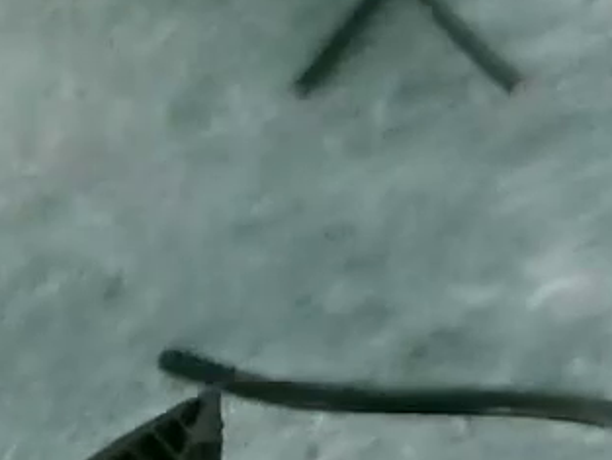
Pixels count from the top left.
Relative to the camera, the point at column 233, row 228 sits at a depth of 0.175m.
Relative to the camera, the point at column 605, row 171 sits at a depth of 0.170m.
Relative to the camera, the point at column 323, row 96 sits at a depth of 0.177m.
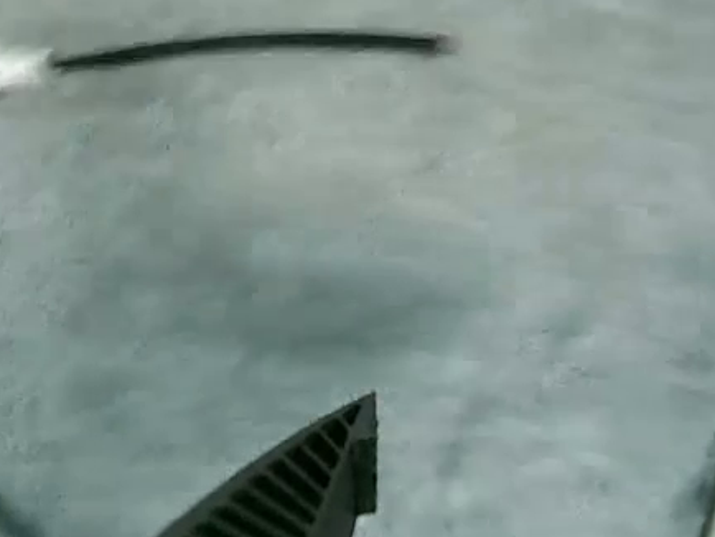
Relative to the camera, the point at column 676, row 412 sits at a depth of 0.178m.
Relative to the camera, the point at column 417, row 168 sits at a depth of 0.213m.
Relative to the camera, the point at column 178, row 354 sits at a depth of 0.217m.
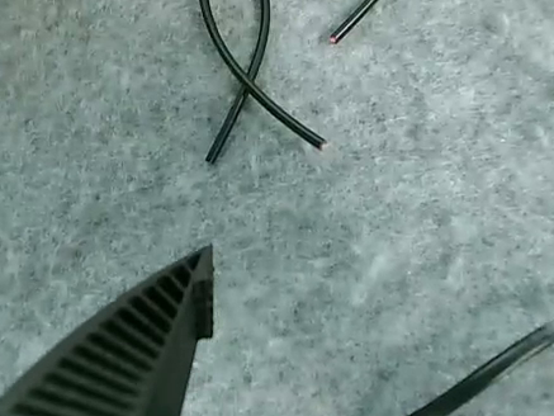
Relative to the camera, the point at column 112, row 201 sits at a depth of 0.202m.
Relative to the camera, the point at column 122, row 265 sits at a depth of 0.199m.
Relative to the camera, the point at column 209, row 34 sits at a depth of 0.195m.
